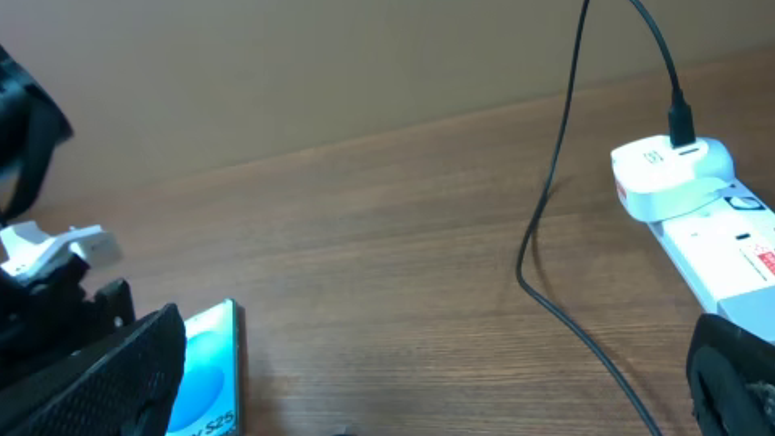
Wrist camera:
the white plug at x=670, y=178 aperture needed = 6.8 centimetres.
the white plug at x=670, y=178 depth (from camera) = 31.7 centimetres.
